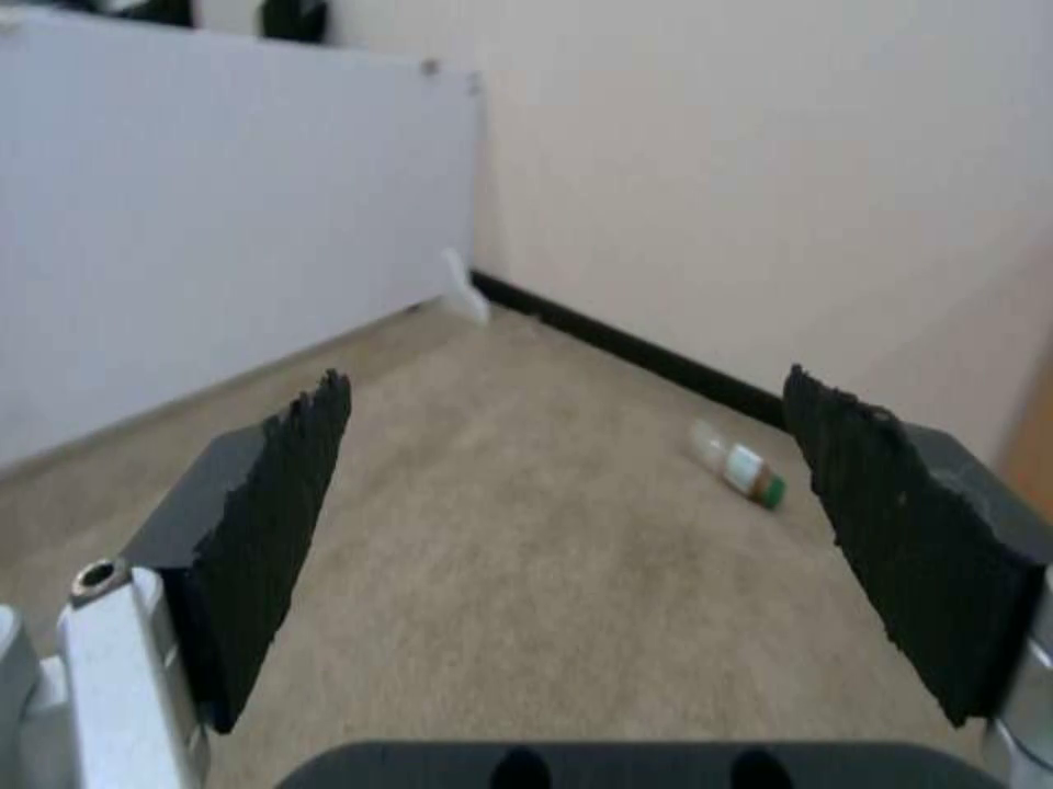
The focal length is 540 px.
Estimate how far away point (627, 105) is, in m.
1.072
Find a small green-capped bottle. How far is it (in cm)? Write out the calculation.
Location: (739, 466)
Edges: (688, 431), (783, 497)
Size in the image = √((783 - 688)² + (497 - 431)²) = 116 px
Real size ≈ 18.8 cm
Distance = focal length · real size / size in the image = 540 · 18.8 / 116 = 87.5 cm
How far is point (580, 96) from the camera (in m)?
1.121
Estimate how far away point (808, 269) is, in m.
0.968
